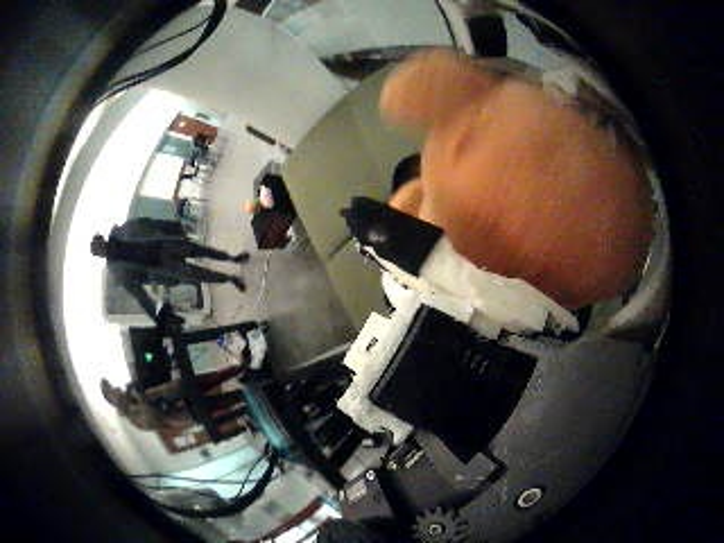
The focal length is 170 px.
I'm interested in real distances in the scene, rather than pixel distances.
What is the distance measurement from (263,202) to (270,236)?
0.272 m

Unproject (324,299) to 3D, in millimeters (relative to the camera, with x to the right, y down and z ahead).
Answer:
(-221, 218, 1104)

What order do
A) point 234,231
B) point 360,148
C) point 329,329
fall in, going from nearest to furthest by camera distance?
point 360,148, point 329,329, point 234,231

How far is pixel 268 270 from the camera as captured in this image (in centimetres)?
145.9

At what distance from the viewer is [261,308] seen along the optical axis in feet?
4.985

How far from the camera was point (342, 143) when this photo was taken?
1.723 feet

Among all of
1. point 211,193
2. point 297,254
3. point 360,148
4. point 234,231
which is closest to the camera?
point 360,148

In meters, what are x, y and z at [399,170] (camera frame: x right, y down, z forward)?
(0.077, -0.179, 0.285)

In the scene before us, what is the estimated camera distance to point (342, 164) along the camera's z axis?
0.523 metres

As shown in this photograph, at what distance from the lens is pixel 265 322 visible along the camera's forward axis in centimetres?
144.3

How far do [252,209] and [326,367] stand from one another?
3.822 feet

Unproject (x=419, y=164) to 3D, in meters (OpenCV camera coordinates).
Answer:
(0.119, -0.198, 0.285)

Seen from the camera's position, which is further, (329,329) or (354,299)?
(329,329)

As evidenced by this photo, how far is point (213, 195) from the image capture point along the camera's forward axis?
2.915 m

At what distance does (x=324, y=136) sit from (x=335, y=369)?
0.972m

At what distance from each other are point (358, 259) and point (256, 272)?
1.500 meters

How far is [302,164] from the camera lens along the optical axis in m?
0.635

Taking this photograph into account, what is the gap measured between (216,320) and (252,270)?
188.0cm

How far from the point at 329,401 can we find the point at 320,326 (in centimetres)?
58.6

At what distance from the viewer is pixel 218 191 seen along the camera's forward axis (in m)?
2.734

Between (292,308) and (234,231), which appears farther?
(234,231)

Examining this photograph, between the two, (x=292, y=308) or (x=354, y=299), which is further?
(x=292, y=308)

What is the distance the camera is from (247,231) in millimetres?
1740
